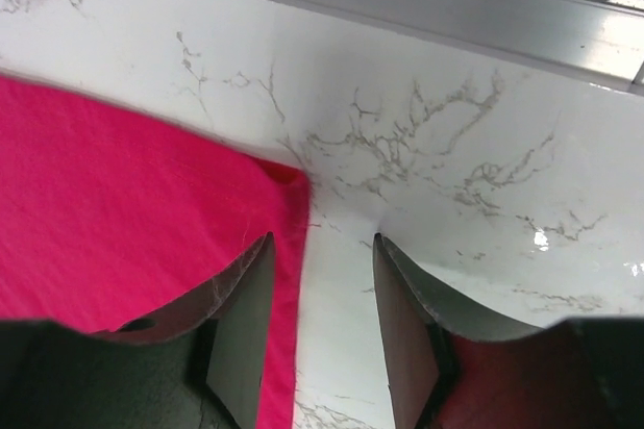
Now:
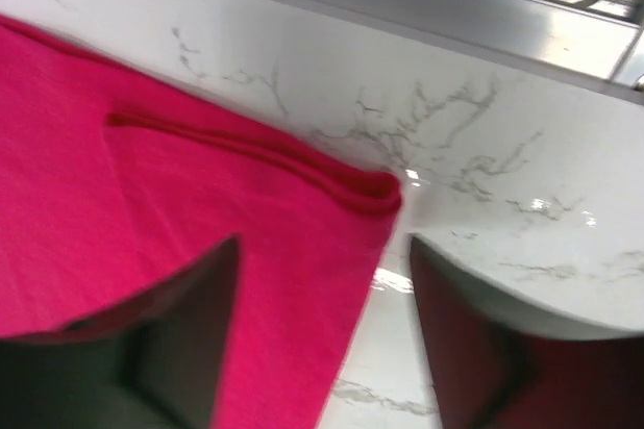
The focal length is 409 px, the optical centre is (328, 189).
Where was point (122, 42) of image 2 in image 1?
[132, 47]
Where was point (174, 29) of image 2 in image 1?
[178, 33]
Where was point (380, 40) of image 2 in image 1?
[375, 37]
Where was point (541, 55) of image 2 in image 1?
[554, 54]
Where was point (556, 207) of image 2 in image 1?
[574, 225]
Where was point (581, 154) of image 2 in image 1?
[601, 162]
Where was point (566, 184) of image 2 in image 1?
[585, 198]
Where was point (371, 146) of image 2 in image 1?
[368, 152]
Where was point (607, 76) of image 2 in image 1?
[633, 76]
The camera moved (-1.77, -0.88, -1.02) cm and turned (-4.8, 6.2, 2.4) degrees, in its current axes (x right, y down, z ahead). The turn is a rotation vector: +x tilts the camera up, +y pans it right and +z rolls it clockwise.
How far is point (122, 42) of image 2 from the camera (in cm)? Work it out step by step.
Same point in image 1: (132, 47)
Lens distortion: small
With the camera's turn undone = (132, 47) rotated by (4.8, -6.2, -2.4) degrees = (59, 7)
Disparity in x = 59 - 122 = -63 px
Pixels from centre = 59 - 328 = -269 px
Depth = (focal length · move right - pixels from centre · move ahead) / disparity = (409 · (-1.77) - (-269) · (-1.02)) / (-63) = (-723.93 - 274.38) / (-63) = -998.31 / (-63) = 15.8 cm
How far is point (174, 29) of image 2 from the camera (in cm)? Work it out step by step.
Same point in image 1: (178, 33)
Lens distortion: small
With the camera's turn undone = (178, 33) rotated by (4.8, -6.2, -2.4) degrees = (111, -9)
Disparity in x = 111 - 174 = -63 px
Pixels from centre = 111 - 328 = -217 px
Depth = (focal length · move right - pixels from centre · move ahead) / disparity = (409 · (-1.77) - (-217) · (-1.02)) / (-63) = (-723.93 - 221.34) / (-63) = -945.27 / (-63) = 15.0 cm
